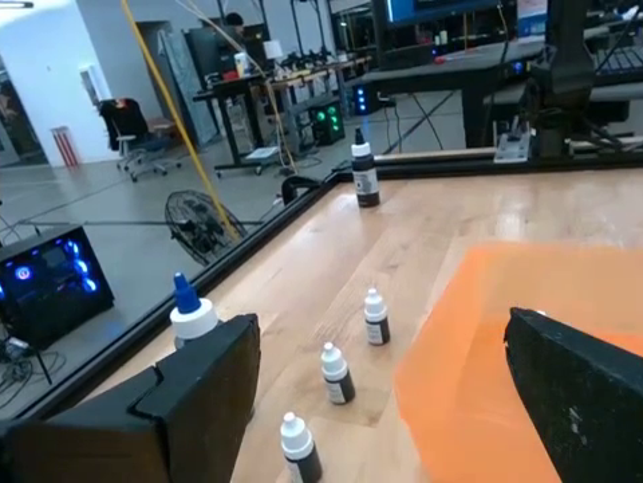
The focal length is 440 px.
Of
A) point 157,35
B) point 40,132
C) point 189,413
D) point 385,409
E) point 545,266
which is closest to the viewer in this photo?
point 189,413

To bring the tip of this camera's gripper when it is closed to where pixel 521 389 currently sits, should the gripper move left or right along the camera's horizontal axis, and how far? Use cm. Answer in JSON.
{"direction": "right", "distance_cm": 3.0}

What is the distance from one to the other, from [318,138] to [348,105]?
509 mm

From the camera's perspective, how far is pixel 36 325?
7.097ft

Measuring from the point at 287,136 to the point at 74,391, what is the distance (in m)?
4.683

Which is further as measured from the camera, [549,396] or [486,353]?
[486,353]

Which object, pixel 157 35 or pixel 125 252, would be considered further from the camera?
pixel 157 35

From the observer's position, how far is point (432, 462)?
0.250m

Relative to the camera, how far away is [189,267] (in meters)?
2.668

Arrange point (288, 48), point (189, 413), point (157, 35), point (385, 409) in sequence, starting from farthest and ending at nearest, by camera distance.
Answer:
1. point (157, 35)
2. point (288, 48)
3. point (385, 409)
4. point (189, 413)

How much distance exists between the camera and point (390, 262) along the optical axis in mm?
493

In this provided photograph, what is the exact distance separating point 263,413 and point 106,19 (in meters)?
6.092

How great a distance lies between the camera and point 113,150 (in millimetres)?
5520

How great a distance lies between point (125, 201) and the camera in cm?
442.5

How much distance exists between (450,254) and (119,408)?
0.453m

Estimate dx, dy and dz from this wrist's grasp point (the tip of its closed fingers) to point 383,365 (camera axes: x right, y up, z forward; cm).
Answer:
(3.4, -7.7, 22.9)

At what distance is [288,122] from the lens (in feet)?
15.689

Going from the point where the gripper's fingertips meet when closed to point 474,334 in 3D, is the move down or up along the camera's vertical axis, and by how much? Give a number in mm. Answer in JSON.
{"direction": "down", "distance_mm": 56}

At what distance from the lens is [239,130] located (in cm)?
516.6

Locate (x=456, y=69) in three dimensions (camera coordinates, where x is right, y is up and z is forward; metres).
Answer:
(0.335, 0.428, 1.066)

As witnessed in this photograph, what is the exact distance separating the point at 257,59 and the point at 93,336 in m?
2.979

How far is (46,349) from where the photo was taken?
7.116ft

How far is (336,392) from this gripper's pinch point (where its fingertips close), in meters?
0.214

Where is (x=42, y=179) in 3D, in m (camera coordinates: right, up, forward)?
(-3.360, 0.749, 5.342)

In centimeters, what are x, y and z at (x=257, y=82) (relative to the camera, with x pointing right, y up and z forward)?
(-59.3, 148.8, 410.9)

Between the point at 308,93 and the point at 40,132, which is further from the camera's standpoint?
the point at 40,132

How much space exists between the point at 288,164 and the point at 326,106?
32.03 inches
